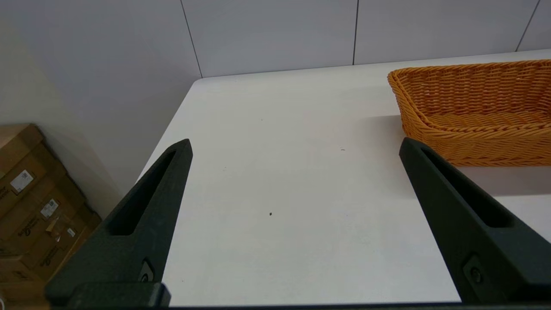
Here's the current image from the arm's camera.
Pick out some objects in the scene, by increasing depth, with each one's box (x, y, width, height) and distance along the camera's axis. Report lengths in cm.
- brown wicker basket: [388, 60, 163, 106]; 47.9 cm
- brown cardboard box: [0, 124, 43, 55]; 84.0 cm
- brown cardboard box: [0, 143, 59, 74]; 84.8 cm
- brown cardboard box: [0, 228, 78, 55]; 92.8 cm
- brown cardboard box: [0, 167, 84, 89]; 97.9 cm
- brown cardboard box: [0, 282, 45, 19]; 98.3 cm

